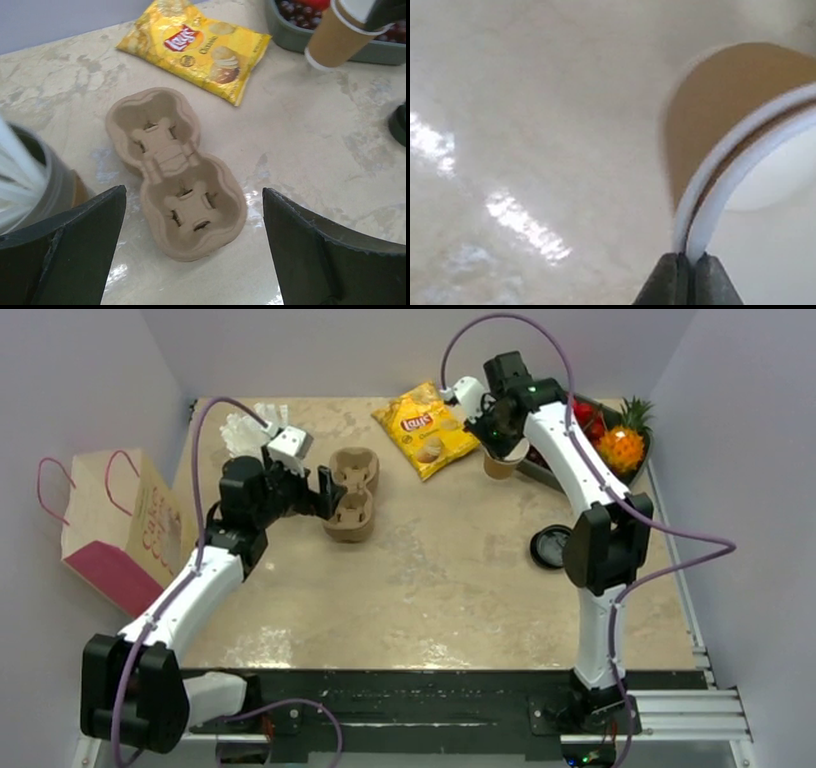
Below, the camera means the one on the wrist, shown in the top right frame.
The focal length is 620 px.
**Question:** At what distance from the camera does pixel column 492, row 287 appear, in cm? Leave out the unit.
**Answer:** 31.6

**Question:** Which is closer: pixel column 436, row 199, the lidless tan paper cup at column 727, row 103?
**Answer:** lidless tan paper cup at column 727, row 103

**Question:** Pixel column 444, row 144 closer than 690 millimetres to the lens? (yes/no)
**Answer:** yes

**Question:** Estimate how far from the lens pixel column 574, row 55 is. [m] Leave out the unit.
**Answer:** 0.282

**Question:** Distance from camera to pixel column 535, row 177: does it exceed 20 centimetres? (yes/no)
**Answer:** yes

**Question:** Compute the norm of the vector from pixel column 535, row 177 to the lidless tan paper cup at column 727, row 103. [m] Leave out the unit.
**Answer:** 0.156

